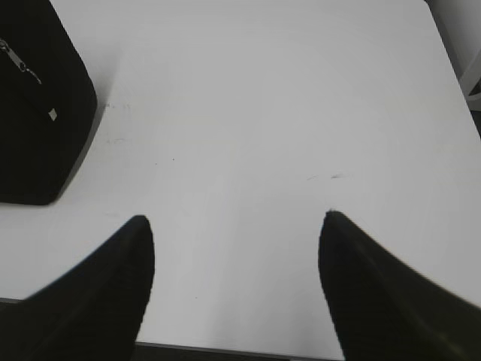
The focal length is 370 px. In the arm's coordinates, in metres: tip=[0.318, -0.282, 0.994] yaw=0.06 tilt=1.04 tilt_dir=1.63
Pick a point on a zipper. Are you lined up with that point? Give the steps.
Zipper: at (20, 63)
Going straight down, the gripper lands at: (235, 357)
Gap right in the image ~ -0.183 m
Gap up in the image ~ 0.212 m
Image right, in the arm's axes = (cos(yaw), sin(yaw)) = (cos(0.06), sin(0.06)) = (0.998, 0.060)
Image up, in the arm's axes = (-sin(yaw), cos(yaw)) = (-0.060, 0.998)
Move = gap right * image right + gap up * image up = -0.183 * (0.998, 0.060) + 0.212 * (-0.060, 0.998) = (-0.195, 0.201) m
New position = tip + move = (0.318, -0.282) + (-0.195, 0.201) = (0.123, -0.081) m
Length of the move = sqrt((-0.195)**2 + 0.201**2) = 0.280 m
Lined up (within 0.02 m)? 0.280 >= 0.02, so no
